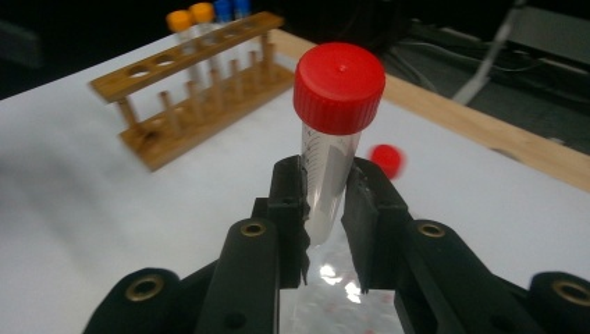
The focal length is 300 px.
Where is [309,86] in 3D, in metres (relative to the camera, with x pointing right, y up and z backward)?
(0.003, 0.014, -0.054)

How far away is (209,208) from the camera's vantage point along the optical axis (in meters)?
0.299

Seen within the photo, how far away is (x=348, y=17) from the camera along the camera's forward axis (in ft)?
4.730

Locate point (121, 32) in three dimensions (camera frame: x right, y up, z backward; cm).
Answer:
(-50.5, 39.2, -87.9)

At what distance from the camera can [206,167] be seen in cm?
33.4

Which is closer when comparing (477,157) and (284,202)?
(284,202)

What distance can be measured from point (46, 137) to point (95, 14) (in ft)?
2.096

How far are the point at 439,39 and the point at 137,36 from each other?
1.715 m

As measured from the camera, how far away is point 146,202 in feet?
0.988

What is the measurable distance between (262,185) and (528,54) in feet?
6.617

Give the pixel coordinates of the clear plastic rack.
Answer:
(327, 274)

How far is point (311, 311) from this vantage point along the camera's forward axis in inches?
9.22

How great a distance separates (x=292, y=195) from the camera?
78 millimetres

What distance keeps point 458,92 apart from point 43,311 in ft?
5.569

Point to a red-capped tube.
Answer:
(333, 131)

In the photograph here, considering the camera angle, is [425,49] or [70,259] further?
[425,49]

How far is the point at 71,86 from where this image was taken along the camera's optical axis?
1.404 feet

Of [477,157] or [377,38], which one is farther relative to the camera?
[377,38]

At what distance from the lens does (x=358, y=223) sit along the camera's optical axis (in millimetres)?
85
